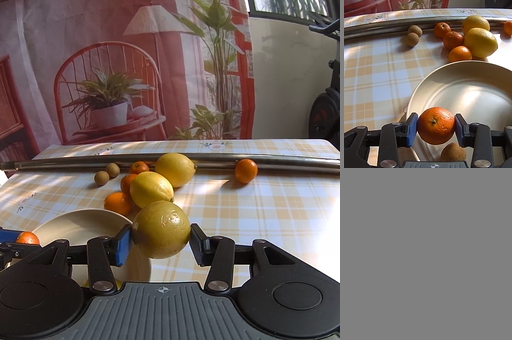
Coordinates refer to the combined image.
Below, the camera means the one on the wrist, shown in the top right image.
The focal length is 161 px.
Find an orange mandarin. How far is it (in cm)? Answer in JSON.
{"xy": [436, 125], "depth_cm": 12.7}
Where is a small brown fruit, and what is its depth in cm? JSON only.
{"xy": [453, 152], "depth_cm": 14.6}
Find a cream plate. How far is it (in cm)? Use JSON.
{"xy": [459, 79], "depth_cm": 23.3}
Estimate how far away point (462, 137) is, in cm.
10.2
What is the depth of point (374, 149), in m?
0.156
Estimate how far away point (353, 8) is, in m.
0.532
